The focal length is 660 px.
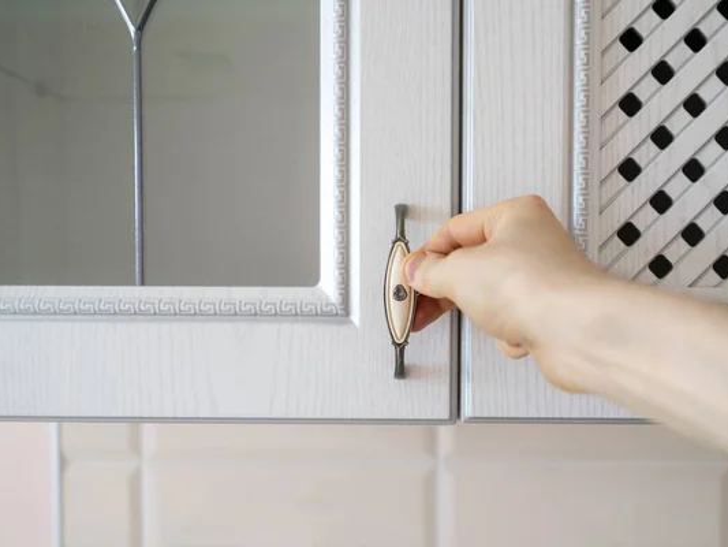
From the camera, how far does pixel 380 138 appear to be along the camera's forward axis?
446mm

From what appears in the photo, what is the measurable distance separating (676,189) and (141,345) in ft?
1.28

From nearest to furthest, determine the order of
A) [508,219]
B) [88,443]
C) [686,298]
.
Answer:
[686,298] → [508,219] → [88,443]

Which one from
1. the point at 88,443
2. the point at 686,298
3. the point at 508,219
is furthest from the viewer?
the point at 88,443

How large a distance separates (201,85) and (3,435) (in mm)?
513

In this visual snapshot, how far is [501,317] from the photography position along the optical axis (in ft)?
1.33

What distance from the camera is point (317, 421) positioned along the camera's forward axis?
456 millimetres

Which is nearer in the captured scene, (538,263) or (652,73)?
(538,263)

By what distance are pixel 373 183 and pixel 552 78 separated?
142 mm

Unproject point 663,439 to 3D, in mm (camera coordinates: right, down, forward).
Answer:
(342, 190, 753)

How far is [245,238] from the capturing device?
48cm

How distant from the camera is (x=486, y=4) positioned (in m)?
0.45

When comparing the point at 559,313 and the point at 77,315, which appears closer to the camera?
the point at 559,313

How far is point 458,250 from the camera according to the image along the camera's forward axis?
431mm

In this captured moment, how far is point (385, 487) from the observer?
2.45ft

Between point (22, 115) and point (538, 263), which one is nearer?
point (538, 263)

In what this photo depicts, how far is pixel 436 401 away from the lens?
46 cm

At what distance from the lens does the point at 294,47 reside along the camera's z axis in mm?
480

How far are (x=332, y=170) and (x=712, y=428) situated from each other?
278 millimetres

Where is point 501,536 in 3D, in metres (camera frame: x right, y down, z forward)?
(0.16, 0.30, 0.75)

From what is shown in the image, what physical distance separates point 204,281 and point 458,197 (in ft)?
0.62

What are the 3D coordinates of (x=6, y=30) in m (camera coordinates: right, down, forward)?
(-0.26, -0.18, 0.48)

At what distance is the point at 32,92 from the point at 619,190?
0.43 m
